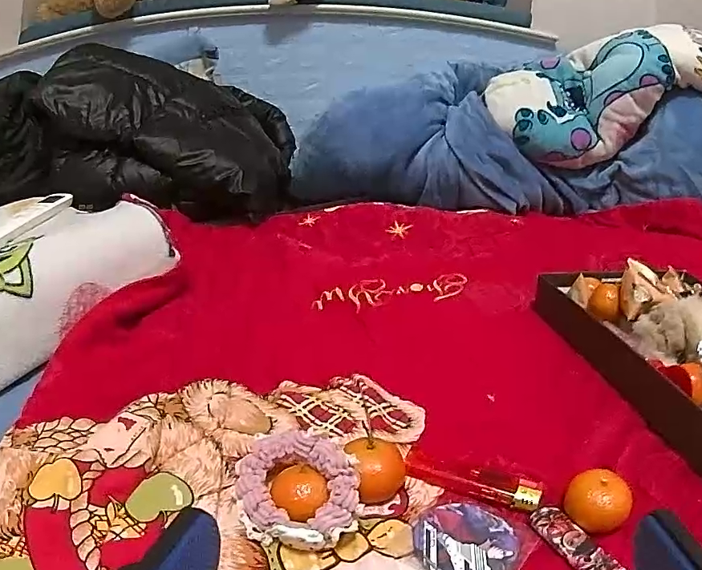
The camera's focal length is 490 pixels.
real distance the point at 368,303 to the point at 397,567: 31 cm
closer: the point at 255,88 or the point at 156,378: the point at 156,378
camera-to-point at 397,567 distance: 21 cm
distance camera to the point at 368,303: 49 cm
